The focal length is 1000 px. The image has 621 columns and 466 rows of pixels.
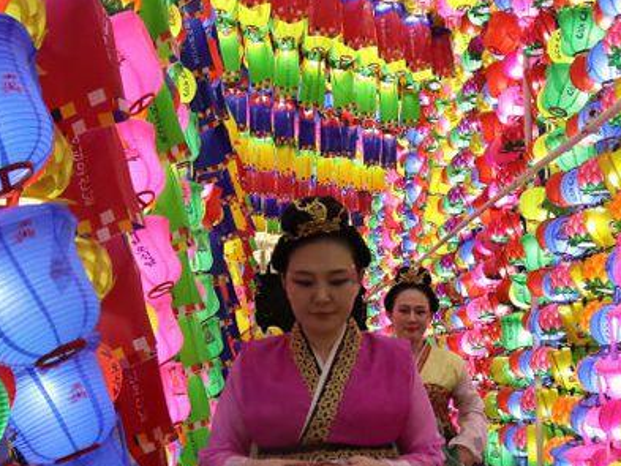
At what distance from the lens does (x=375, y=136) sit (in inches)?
585

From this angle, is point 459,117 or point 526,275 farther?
point 459,117

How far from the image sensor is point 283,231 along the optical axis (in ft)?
8.18

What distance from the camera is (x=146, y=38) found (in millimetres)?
3912

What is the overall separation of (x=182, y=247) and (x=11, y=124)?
304 centimetres

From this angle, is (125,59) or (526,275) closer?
(125,59)

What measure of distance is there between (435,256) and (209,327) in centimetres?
644

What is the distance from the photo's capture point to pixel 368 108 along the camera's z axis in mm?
12954

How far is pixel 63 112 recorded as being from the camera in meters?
3.15

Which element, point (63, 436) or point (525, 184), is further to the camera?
point (525, 184)

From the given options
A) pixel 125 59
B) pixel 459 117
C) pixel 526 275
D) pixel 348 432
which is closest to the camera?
pixel 348 432

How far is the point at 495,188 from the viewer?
10187 millimetres

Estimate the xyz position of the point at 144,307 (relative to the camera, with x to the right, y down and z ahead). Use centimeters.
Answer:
(-61, 27, 371)

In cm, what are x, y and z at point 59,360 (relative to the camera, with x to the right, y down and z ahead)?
(-70, 35, 282)

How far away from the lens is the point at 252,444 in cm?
233

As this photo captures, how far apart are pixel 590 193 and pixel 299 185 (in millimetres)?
7080

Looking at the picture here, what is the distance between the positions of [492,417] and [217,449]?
30.6ft

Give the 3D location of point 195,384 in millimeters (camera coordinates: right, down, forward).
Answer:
(-657, 857, 5776)

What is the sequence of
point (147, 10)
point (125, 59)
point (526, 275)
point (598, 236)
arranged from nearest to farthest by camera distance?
1. point (125, 59)
2. point (147, 10)
3. point (598, 236)
4. point (526, 275)

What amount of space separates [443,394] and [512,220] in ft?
19.3

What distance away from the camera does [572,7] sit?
717cm

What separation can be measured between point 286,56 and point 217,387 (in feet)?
14.4

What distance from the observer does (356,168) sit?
14.5 meters
